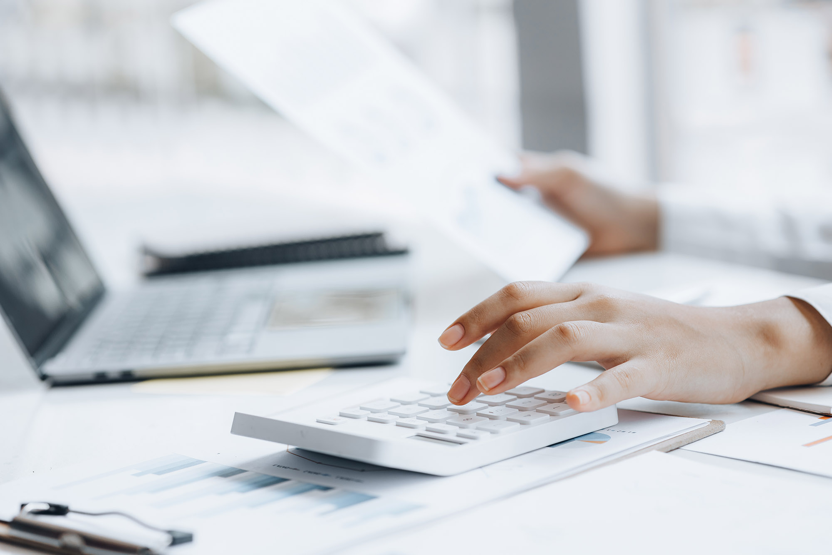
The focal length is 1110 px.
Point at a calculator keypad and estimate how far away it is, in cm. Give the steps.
Pixel: (461, 416)
Endpoints: (317, 419), (571, 409)
Size in pixels = sqrt((571 - 317)^2 + (419 - 409)^2) = 254 px
True size ≈ 11.9 cm
Distance from the camera = focal length * true size / size in pixels = 1110 * 11.9 / 254 = 52.0 cm
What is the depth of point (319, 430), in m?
0.49
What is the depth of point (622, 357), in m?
0.54
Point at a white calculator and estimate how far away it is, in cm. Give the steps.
Pixel: (427, 425)
Endpoints: (231, 428), (617, 421)
Size in pixels = sqrt((617 - 231)^2 + (428 - 421)^2) = 386 px
True size ≈ 17.6 cm
Distance from the camera = focal length * true size / size in pixels = 1110 * 17.6 / 386 = 50.6 cm
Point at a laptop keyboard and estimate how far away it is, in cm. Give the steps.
Pixel: (183, 322)
Endpoints: (80, 354), (271, 297)
Size in pixels = sqrt((271 - 80)^2 + (354 - 297)^2) = 199 px
True size ≈ 13.7 cm
Distance from the camera = focal length * true size / size in pixels = 1110 * 13.7 / 199 = 76.4 cm
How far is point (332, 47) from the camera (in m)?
0.83
